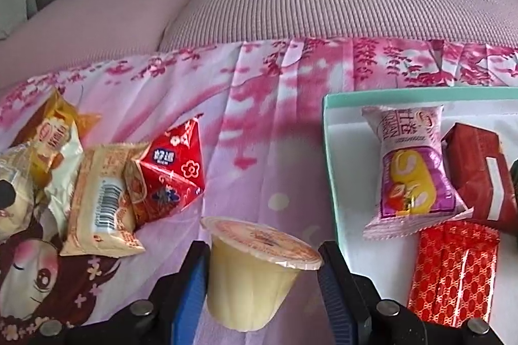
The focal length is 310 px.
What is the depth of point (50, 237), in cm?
22.8
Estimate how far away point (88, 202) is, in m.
0.194
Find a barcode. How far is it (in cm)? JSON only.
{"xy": [101, 200], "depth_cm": 19.7}
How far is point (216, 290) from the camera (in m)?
0.107
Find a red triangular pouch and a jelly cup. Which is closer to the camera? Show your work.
Red triangular pouch: at (170, 179), depth ≈ 19.5 cm
Jelly cup: at (254, 271), depth ≈ 9.7 cm
Depths: 9.7 < 19.5
Closer: jelly cup
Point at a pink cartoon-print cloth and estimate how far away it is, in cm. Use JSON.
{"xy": [265, 134], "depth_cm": 25.7}
